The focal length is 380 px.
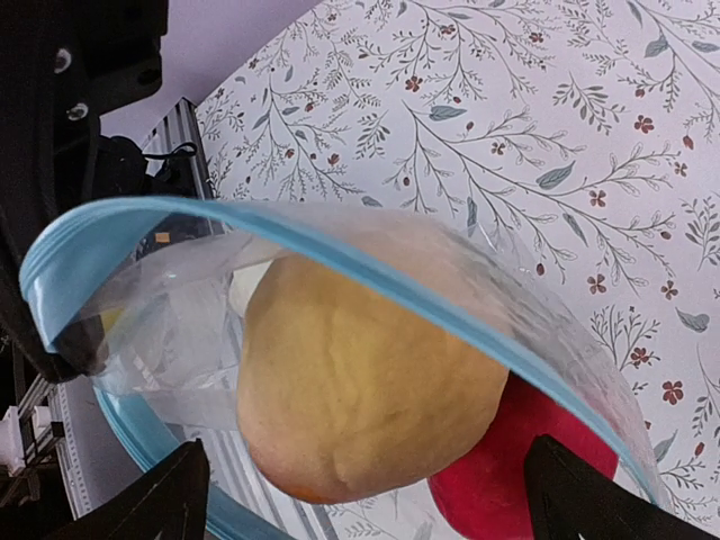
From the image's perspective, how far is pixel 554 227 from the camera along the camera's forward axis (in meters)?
0.25

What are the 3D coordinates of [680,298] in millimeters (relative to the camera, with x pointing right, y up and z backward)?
(214, -21, -196)

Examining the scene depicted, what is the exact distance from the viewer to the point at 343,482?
0.07 metres

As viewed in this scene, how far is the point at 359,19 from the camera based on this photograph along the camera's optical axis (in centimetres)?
38.5

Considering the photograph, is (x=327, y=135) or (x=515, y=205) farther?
(x=327, y=135)

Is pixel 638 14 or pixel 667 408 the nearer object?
pixel 667 408

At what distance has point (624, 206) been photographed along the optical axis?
22.6cm

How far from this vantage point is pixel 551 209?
25.1cm

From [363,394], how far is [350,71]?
37.5 cm

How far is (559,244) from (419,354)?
8.42 inches

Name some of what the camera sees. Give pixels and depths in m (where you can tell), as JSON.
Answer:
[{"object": "peach-orange fruit", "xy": [371, 384], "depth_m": 0.072}, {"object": "red-pink fruit", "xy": [518, 478], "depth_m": 0.100}, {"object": "zipper strip", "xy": [339, 253]}]

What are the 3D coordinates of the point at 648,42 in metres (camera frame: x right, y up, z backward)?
(0.254, 0.200, -0.232)

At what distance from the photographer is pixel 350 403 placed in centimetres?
7.2

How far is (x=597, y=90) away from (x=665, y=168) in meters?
0.09

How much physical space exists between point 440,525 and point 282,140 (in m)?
0.38

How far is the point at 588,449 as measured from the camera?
101 millimetres

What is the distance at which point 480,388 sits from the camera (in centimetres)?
8.1

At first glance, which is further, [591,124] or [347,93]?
[347,93]
